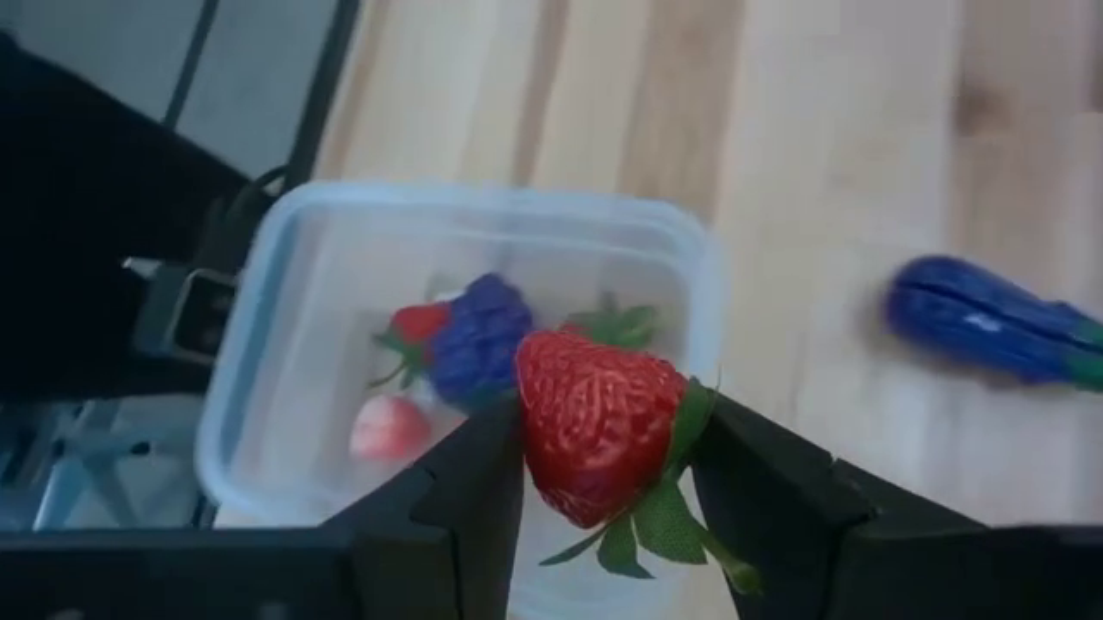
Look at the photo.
Picture this frame reflected across its horizontal center line. On which side of the round pink fruit at (392, 429), left or right, does the small red strawberry at (617, 412) land?
[A] left
[B] right

B

From the camera's viewpoint, should the small red strawberry at (617, 412) be moved left or right to close the sideways gap to the round pink fruit at (392, 429)?
[A] left
[B] right

A

Were both items moved onto the same ray from the camera without changing their distances, which would be the occluded one, the round pink fruit at (392, 429) or the small red strawberry at (617, 412)?
[A] the round pink fruit
[B] the small red strawberry

A

